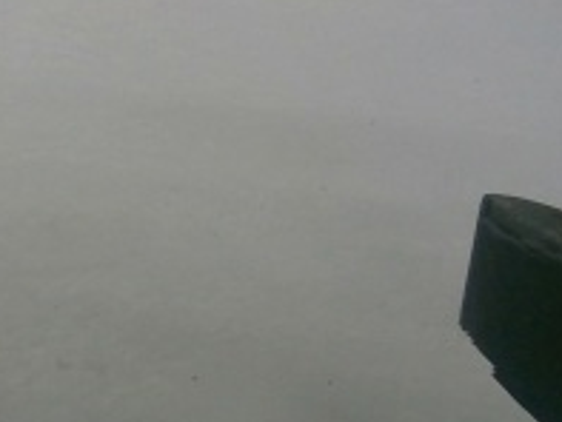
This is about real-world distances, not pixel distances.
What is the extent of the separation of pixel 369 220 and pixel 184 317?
52 mm

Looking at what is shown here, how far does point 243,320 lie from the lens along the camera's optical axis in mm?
138

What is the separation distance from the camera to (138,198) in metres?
0.15

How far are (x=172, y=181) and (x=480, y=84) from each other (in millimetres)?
93

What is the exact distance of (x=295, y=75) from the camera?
178mm

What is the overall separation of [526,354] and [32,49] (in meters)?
0.15

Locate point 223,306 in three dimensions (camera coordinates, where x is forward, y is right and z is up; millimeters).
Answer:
(139, -13, -21)

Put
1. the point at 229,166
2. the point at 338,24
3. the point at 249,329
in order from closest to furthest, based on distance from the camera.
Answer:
1. the point at 249,329
2. the point at 229,166
3. the point at 338,24

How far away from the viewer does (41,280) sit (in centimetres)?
13.4

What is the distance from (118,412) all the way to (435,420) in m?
0.07

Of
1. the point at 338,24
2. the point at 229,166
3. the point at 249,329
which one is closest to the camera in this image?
the point at 249,329

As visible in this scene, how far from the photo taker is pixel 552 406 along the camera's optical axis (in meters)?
0.09

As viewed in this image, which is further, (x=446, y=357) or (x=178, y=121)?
(x=178, y=121)

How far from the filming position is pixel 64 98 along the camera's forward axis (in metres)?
0.16

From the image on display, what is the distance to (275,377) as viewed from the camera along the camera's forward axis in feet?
0.43

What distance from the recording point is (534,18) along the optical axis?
20.4cm

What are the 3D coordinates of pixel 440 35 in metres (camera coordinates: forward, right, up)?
(0.195, 0.046, 0.052)

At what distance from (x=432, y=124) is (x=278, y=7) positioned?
0.191 feet

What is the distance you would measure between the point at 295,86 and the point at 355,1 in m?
0.04

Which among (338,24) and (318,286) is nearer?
(318,286)

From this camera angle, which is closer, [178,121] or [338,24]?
[178,121]

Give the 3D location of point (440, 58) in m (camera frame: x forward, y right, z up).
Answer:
(0.190, 0.045, 0.044)

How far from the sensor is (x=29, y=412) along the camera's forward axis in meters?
0.12
